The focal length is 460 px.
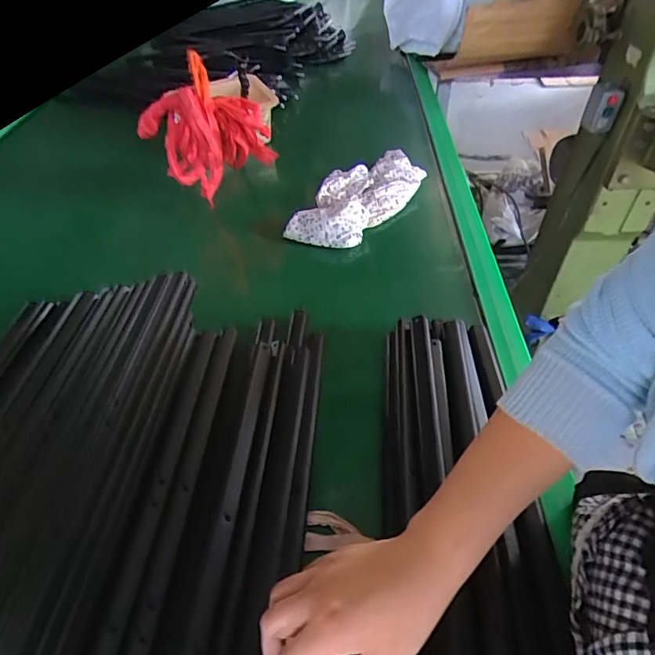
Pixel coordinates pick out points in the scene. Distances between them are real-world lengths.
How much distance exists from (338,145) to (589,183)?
2.000 ft

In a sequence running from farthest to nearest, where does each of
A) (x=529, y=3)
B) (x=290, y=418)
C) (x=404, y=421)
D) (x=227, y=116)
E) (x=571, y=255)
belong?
1. (x=571, y=255)
2. (x=529, y=3)
3. (x=227, y=116)
4. (x=404, y=421)
5. (x=290, y=418)

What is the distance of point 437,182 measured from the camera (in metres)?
0.851

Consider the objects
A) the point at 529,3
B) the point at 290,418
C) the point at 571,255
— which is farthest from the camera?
the point at 571,255

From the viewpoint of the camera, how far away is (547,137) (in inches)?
91.83

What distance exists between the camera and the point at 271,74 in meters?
1.416

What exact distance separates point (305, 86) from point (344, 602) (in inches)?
59.51

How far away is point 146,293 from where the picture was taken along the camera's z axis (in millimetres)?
592

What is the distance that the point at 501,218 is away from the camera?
67.60 inches

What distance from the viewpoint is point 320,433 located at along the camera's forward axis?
52.4cm

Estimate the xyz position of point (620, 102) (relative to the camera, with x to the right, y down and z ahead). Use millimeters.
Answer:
(571, -440, 905)

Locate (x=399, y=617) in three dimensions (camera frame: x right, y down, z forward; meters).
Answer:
(0.046, 0.185, 0.296)

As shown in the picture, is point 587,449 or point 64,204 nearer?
point 587,449

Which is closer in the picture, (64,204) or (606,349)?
(606,349)

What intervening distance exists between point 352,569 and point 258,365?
0.263 metres

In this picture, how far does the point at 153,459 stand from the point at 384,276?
0.503 metres

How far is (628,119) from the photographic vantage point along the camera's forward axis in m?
0.913

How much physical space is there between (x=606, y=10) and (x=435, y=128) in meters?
0.404

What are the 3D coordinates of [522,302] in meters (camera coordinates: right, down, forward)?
(0.573, -0.075, 1.366)

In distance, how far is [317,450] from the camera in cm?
52.0

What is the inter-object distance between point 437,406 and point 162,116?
0.624 metres

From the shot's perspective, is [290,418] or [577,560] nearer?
[577,560]

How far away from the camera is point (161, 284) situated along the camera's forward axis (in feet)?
1.924
